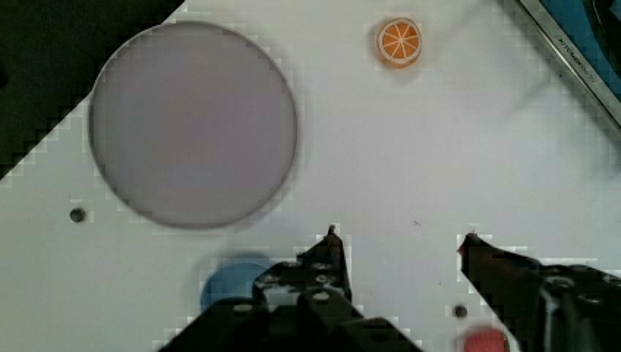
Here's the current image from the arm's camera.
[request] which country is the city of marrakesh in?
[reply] morocco
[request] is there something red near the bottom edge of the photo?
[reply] yes, there's a red object near the bottom right.
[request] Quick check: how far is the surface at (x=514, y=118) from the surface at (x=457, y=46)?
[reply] About 11.0 centimeters apart.
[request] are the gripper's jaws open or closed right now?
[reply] open
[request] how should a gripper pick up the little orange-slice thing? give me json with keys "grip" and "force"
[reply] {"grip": "pinch it by its sides from above", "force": "light, just enough to hold it"}
